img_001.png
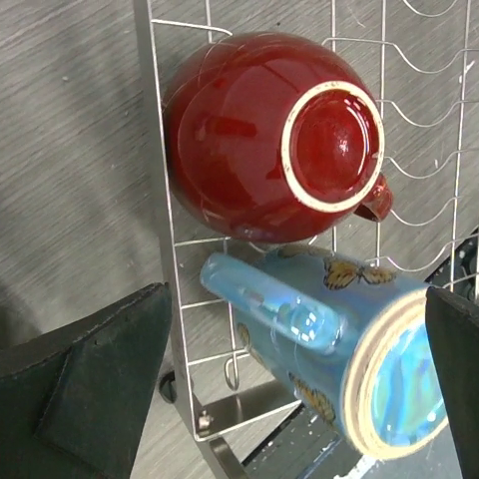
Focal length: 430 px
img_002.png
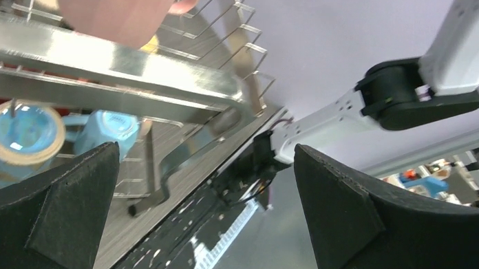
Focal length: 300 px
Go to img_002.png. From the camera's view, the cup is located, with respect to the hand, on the left.
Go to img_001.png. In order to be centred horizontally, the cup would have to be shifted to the left.
